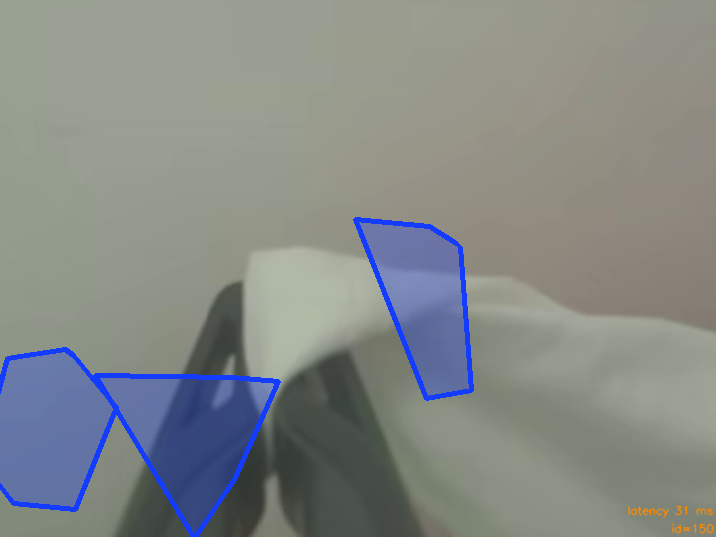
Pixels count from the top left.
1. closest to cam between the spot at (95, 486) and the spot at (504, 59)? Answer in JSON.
{"result": "spot at (504, 59)"}
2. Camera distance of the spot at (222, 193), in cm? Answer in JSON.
{"result_cm": 31.8}
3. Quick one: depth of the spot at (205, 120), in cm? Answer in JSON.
{"result_cm": 30.2}
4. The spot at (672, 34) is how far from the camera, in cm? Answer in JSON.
{"result_cm": 30.1}
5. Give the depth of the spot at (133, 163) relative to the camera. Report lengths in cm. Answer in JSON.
{"result_cm": 30.8}
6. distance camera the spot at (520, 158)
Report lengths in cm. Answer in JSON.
{"result_cm": 32.1}
